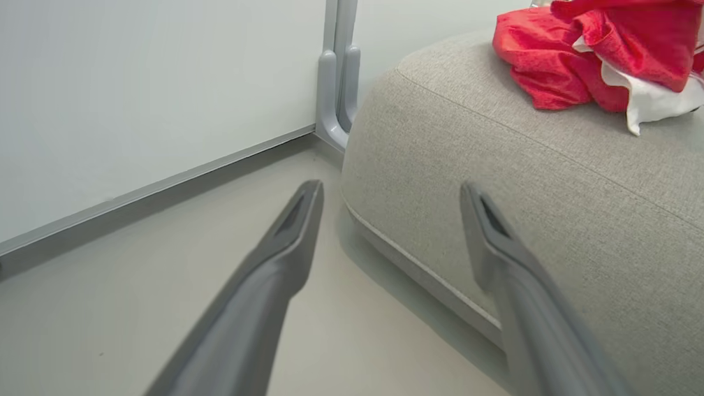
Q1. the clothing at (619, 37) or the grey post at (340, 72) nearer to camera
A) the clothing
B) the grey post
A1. A) the clothing

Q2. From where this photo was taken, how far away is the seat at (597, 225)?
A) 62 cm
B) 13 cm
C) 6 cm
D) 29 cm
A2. D) 29 cm

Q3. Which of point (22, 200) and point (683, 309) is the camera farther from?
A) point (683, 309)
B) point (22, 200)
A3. B) point (22, 200)

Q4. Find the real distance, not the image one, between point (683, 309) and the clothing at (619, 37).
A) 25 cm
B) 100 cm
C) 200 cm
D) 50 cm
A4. A) 25 cm

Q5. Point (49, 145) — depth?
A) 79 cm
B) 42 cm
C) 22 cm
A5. B) 42 cm

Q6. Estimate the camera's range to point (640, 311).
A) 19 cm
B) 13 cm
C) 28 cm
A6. C) 28 cm

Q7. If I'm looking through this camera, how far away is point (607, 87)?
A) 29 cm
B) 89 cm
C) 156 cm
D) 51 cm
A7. A) 29 cm

